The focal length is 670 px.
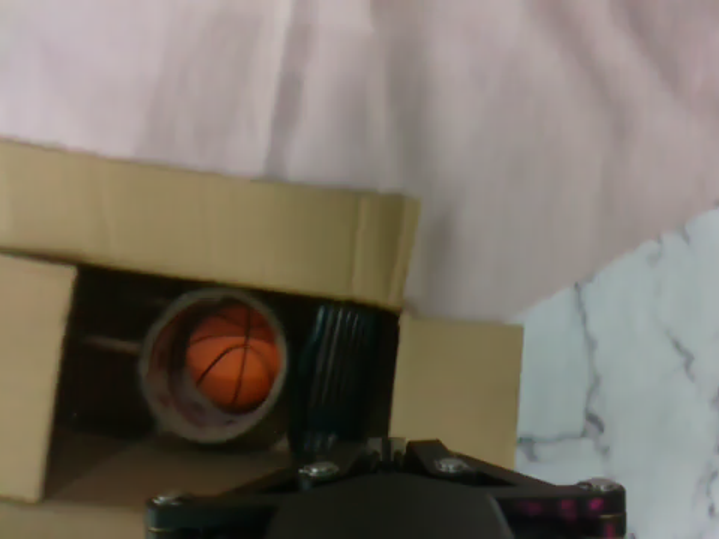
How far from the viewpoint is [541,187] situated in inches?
17.50

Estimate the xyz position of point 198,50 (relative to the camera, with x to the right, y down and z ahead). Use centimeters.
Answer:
(-10.6, -14.6, 45.7)

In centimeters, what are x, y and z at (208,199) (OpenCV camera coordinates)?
(-6.3, -2.9, 28.8)

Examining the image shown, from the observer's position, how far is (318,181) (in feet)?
1.483

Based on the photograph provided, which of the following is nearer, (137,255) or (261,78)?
(137,255)

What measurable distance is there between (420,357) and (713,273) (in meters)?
0.248

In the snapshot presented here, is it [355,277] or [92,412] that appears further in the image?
[92,412]

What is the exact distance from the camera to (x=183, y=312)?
401 millimetres

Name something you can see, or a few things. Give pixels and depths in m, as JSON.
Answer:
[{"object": "small orange basketball-patterned ball", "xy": [231, 364], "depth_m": 0.392}]

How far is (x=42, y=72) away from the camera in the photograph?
0.461 meters

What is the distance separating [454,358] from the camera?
11.84 inches

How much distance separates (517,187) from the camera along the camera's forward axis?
0.445 metres

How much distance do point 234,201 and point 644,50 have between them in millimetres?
310

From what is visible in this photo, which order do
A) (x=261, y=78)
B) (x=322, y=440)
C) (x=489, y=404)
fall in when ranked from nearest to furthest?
(x=489, y=404) → (x=322, y=440) → (x=261, y=78)

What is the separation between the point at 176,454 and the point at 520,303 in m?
0.235

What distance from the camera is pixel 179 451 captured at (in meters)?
0.417

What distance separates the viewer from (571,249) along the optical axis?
17.45 inches
